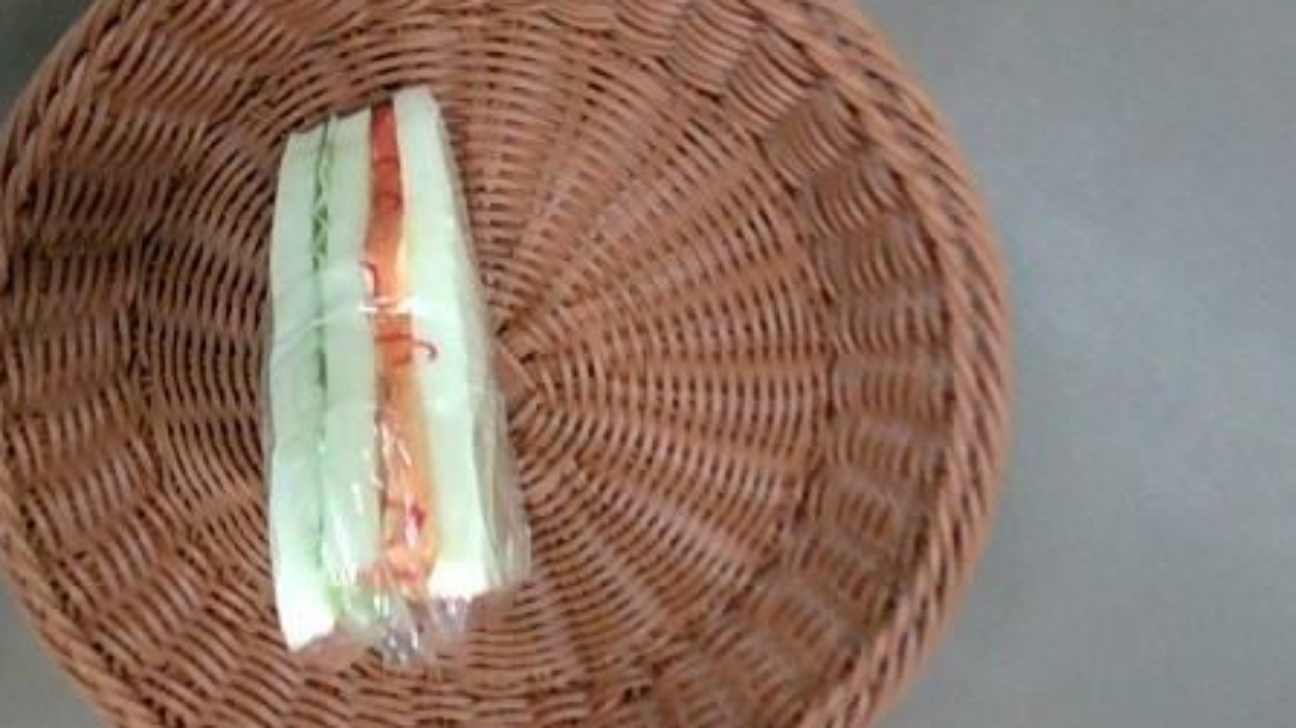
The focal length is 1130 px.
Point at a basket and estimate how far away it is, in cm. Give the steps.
Location: (781, 221)
Edge pixels: (3, 568), (954, 157)
Apparent size = sqrt((954 - 3)**2 + (568 - 157)**2) = 1036 px
True size ~ 29.3 cm
Distance from the camera = focal length * true size / apparent size = 1130 * 29.3 / 1036 = 32.0 cm
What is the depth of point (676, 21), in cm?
31.0
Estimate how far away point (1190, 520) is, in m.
0.356
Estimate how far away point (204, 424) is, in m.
0.363
